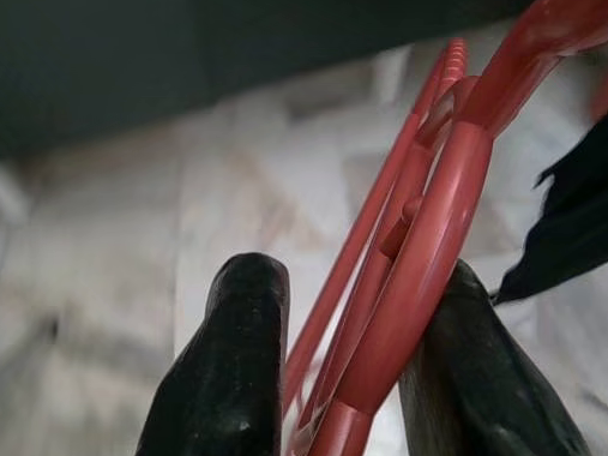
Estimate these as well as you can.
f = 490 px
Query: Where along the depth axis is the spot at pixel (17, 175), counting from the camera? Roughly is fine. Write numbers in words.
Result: ninety-three centimetres
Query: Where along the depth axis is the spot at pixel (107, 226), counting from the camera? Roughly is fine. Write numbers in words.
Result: eighty-nine centimetres
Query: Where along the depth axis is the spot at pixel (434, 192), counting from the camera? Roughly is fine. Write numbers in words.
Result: seven centimetres
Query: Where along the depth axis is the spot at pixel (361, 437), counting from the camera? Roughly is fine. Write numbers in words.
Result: seven centimetres
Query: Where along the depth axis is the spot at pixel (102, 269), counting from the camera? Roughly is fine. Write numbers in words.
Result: eighty-five centimetres
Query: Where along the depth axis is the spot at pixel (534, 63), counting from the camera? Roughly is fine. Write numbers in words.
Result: seven centimetres
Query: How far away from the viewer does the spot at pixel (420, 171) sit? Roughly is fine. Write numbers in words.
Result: twelve centimetres
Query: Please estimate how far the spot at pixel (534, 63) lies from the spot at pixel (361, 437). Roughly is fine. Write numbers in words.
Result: six centimetres
